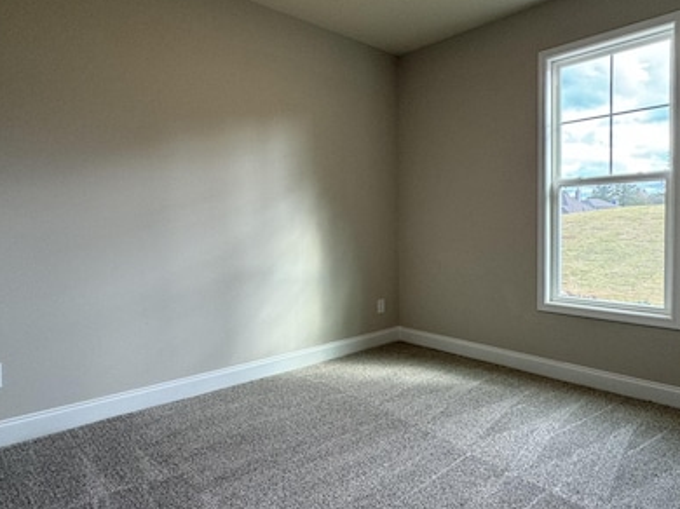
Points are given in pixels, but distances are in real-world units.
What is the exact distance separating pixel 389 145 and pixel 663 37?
2230 mm

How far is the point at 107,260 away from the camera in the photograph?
2809 millimetres

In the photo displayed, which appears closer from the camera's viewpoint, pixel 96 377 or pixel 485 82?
pixel 96 377

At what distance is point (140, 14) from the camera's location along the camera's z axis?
2.84 m

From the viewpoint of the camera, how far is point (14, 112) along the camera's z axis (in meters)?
2.48

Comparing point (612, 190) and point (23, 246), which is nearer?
point (23, 246)

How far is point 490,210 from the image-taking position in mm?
3706

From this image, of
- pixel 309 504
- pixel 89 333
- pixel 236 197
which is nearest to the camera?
pixel 309 504

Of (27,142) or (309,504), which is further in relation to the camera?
(27,142)

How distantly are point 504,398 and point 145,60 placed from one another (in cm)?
308

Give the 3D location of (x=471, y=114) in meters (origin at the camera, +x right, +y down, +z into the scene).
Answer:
(1.09, -1.15, 3.77)

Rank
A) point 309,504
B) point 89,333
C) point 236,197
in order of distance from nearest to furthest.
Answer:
point 309,504 → point 89,333 → point 236,197

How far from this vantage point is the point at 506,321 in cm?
366

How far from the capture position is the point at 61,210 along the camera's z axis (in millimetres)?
2641

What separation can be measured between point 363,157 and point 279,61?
1097mm

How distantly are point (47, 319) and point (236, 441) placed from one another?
122cm

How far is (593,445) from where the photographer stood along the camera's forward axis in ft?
7.77

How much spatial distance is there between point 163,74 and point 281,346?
2.08 metres

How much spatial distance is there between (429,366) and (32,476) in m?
2.58

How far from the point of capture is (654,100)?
9.23 ft

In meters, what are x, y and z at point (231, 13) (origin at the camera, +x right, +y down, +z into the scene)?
(-0.75, -1.69, 3.25)

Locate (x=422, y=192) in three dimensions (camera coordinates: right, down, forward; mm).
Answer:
(764, -571, 4233)

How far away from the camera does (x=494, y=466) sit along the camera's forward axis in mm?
2196
